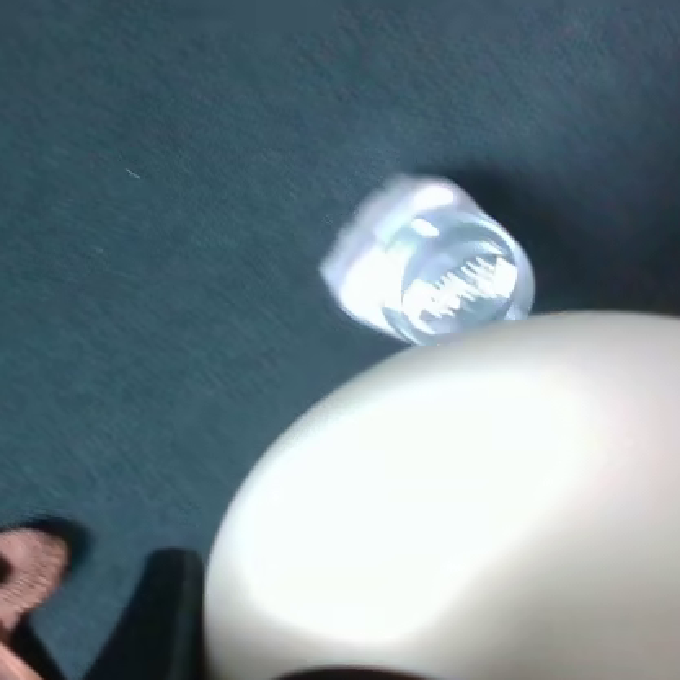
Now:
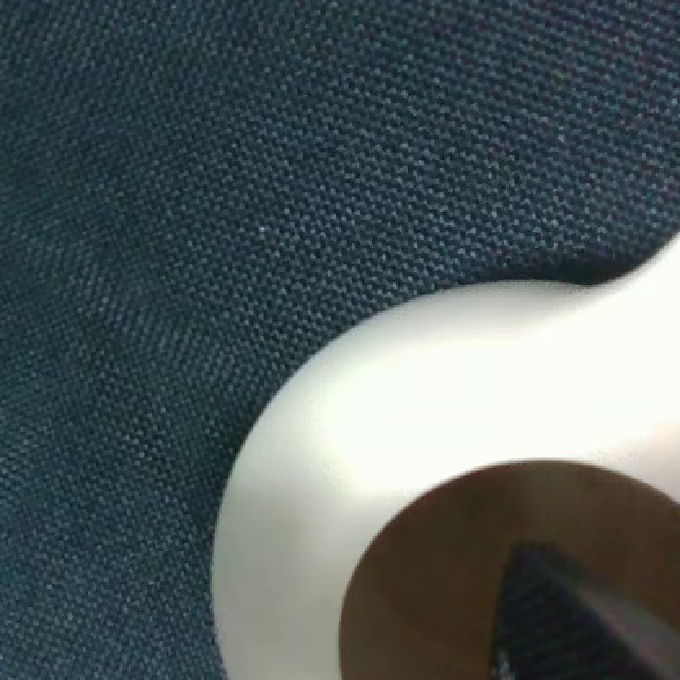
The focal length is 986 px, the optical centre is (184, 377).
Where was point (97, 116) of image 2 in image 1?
out of view
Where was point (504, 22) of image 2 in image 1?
out of view
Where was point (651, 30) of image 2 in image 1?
out of view
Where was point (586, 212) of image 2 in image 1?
out of view
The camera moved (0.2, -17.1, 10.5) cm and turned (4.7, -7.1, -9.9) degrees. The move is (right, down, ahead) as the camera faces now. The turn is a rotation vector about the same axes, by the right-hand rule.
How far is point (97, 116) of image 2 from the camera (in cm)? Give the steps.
In image 1: out of view, so can't triangulate
Estimated depth ≈ 18.0 cm
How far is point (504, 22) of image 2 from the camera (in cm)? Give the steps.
In image 1: out of view, so can't triangulate
Estimated depth ≈ 16.6 cm
